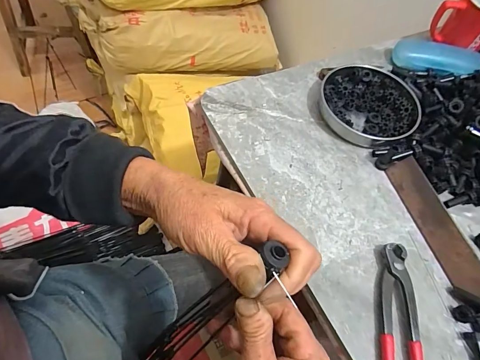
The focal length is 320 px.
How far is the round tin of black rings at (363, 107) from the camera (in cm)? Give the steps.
Endpoints: (318, 106), (421, 106)
Real size ≈ 14.7 cm
Size in pixels = 421 − 318 = 103 px
Distance from the camera = focal length × real size ÷ size in pixels = 320 × 14.7 ÷ 103 = 45.7 cm
